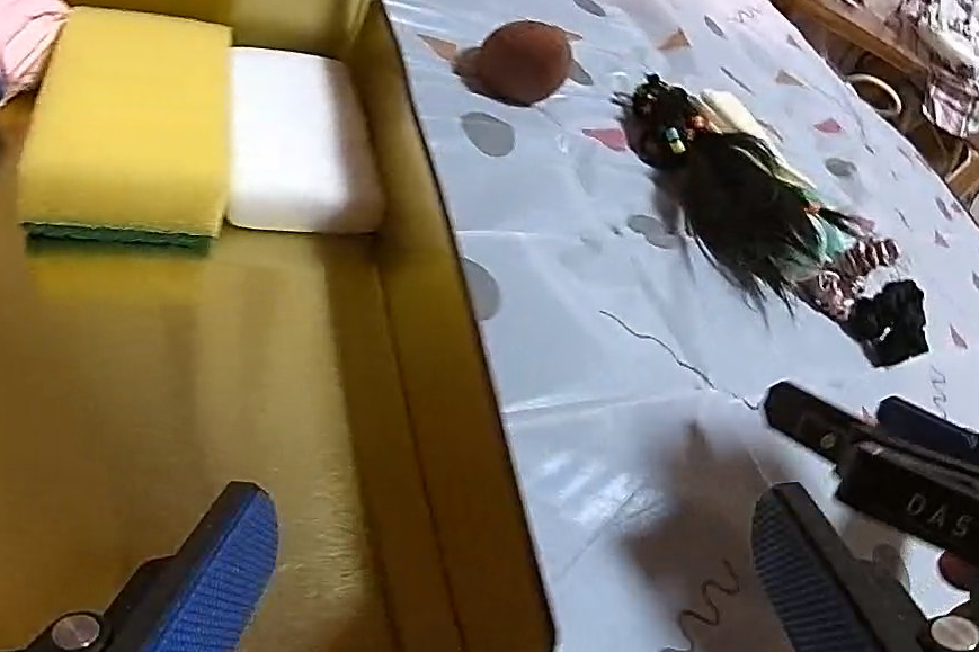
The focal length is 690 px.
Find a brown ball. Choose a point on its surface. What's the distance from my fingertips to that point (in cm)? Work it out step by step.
Where the fingertips would meet: at (511, 475), depth ≈ 13.1 cm
Brown ball: at (524, 62), depth ≈ 35.9 cm
Forward = object depth - fingertip depth = 35.9 - 13.1 = 22.8 cm
Right of the fingertips ≈ 0.7 cm
Down from the fingertips ≈ -16.1 cm
Straight-line distance = sqrt(forward^2 + right^2 + down^2) = sqrt(22.8^2 + 0.7^2 + (-16.1)^2) = 27.9 cm
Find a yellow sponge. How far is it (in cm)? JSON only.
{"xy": [130, 124], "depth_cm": 19.5}
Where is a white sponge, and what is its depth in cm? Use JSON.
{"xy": [299, 158], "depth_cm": 23.7}
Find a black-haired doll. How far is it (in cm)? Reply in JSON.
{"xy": [744, 197], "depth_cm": 37.3}
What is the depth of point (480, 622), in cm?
15.9
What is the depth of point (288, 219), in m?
0.232
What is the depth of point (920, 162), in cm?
76.4
